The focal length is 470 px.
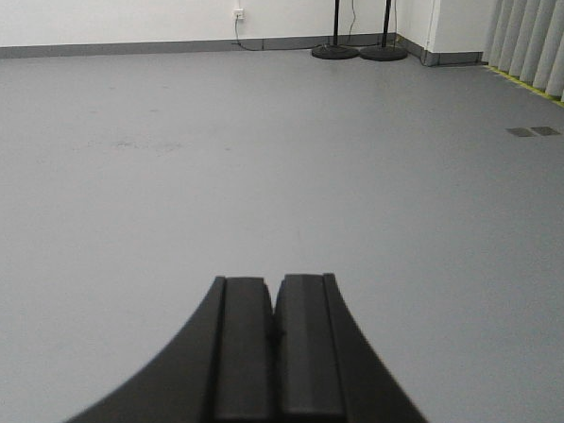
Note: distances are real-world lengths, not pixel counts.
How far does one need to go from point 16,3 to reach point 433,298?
12.348ft

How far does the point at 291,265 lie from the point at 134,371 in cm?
55.7

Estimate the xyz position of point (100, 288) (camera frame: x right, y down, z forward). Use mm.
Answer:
(-545, 231, 1403)

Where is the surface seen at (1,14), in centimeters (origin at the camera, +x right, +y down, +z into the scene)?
(-218.6, -153.7, 353.0)

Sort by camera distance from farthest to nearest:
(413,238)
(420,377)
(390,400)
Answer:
(413,238)
(420,377)
(390,400)

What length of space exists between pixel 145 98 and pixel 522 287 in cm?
234.0

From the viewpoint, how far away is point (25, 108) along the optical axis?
2.750m

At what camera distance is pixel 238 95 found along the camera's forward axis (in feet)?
9.485

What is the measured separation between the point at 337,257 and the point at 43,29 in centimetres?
335.0

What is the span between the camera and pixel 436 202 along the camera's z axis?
71.67 inches

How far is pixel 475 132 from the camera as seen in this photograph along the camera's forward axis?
93.77 inches

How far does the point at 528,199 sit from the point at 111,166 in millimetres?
1752

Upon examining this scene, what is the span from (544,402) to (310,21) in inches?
134.65

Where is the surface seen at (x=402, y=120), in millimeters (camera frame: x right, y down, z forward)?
(656, -497, 2528)

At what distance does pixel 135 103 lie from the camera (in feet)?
9.161

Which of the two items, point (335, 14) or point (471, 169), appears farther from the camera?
point (335, 14)

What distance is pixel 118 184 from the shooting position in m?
1.947

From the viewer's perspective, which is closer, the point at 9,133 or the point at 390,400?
the point at 390,400

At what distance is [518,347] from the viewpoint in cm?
122.8

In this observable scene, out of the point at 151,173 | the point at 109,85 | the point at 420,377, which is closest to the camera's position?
the point at 420,377

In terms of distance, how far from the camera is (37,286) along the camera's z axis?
141.2cm

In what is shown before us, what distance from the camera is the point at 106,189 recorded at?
191.6 cm

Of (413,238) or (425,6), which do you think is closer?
(413,238)
